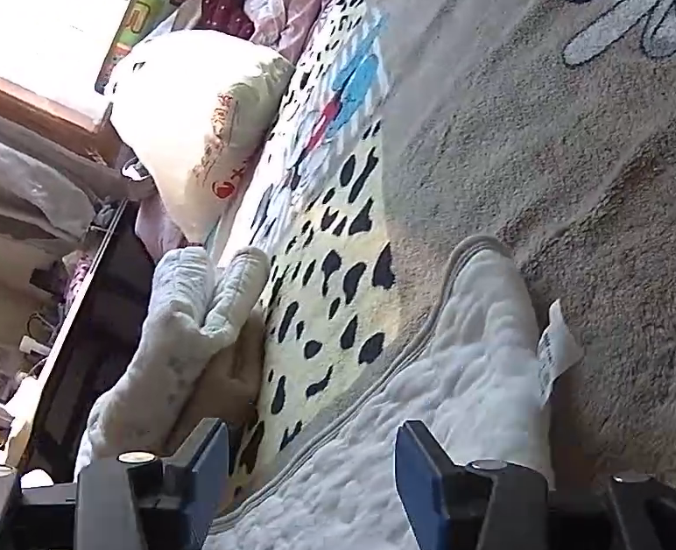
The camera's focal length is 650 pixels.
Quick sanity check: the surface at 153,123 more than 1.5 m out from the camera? no
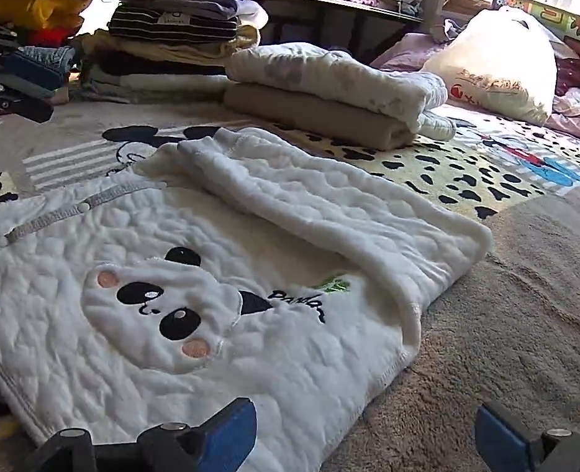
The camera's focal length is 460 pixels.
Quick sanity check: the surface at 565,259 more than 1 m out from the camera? no
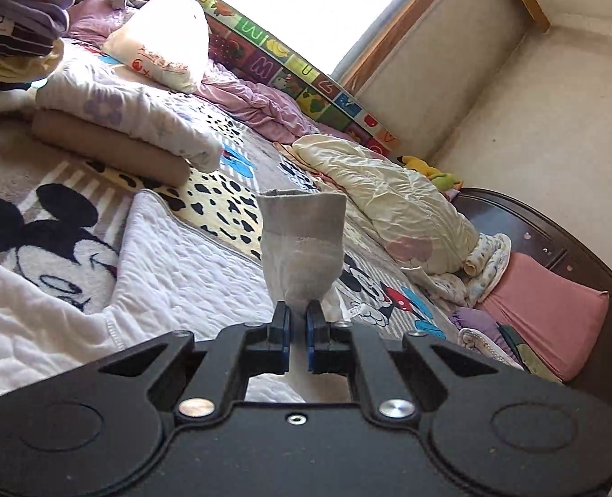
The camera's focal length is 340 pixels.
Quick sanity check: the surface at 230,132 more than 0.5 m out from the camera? yes
